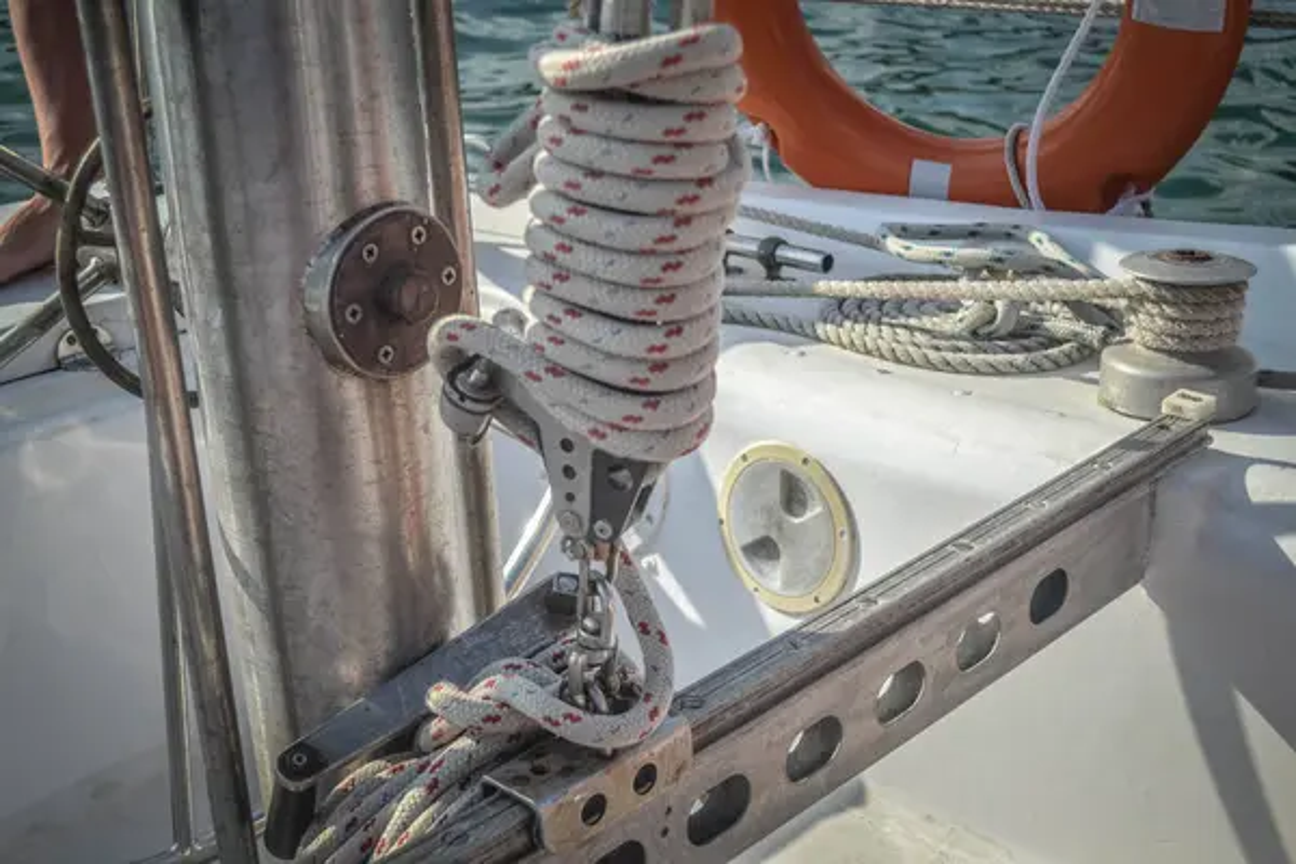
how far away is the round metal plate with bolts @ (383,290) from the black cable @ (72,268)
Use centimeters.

36.8

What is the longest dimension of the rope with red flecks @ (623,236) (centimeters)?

26.3

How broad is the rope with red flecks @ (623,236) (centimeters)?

16.0

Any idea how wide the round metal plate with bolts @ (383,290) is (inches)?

4.9

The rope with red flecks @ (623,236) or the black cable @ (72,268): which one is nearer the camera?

rope with red flecks

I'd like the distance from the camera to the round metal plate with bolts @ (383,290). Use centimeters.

164.4

